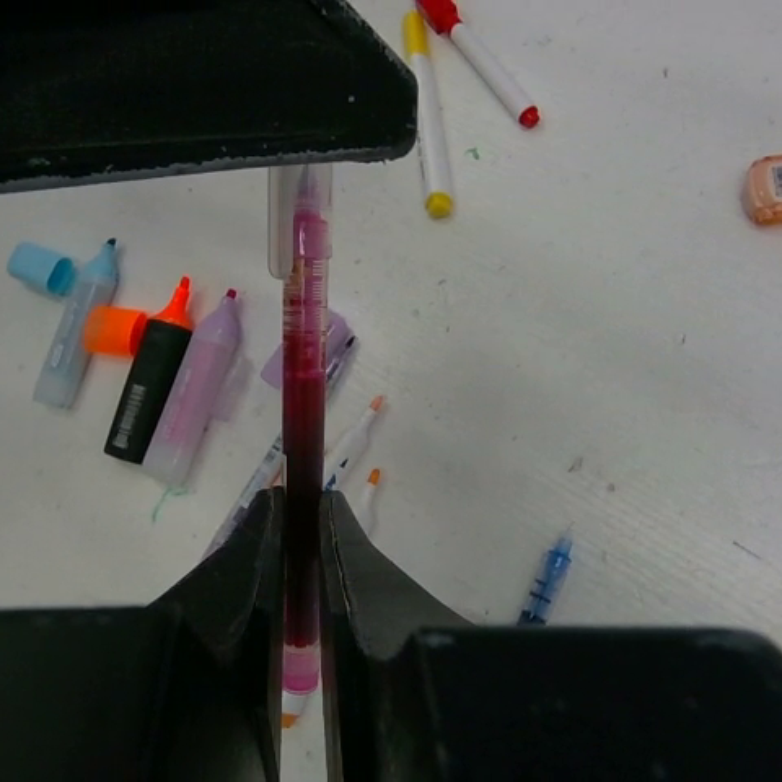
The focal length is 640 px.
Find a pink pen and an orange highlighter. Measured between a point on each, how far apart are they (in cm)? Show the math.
Pink pen: at (193, 398), depth ≈ 31.1 cm
Orange highlighter: at (779, 180), depth ≈ 24.4 cm
Offset in the image plane ≈ 25.1 cm
Depth offset = 31.1 - 24.4 = 6.7 cm
Total distance = sqrt(offset in the image plane^2 + depth offset^2) = sqrt(25.1^2 + 6.7^2) = 26.0 cm
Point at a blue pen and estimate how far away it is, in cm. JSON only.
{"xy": [551, 574], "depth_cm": 24.0}
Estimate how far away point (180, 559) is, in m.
0.303
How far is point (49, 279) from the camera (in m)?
0.365
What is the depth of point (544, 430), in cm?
26.1
